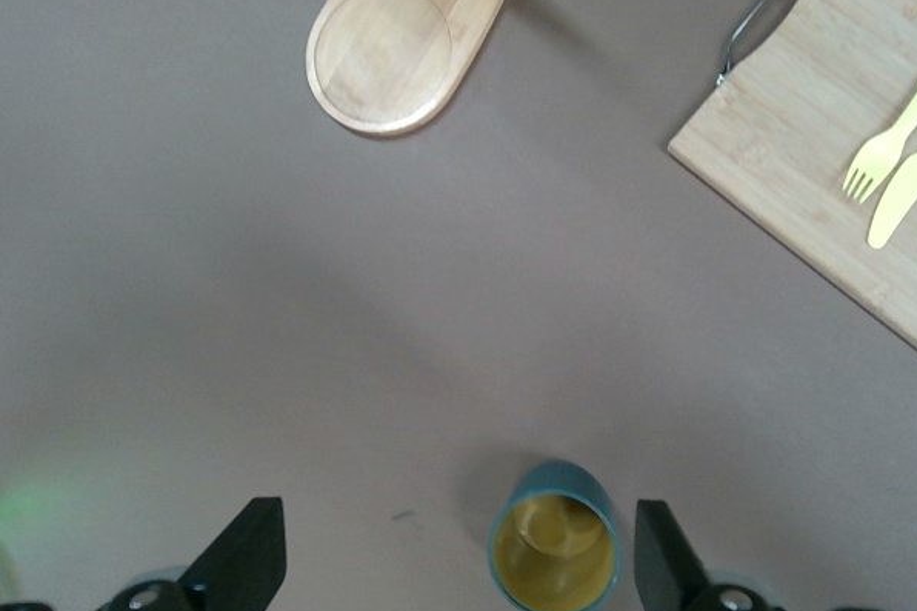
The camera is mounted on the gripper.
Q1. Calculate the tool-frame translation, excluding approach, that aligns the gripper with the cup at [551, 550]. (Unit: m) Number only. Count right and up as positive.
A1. [0.050, -0.141]

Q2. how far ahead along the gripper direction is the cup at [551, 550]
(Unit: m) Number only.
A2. 0.265

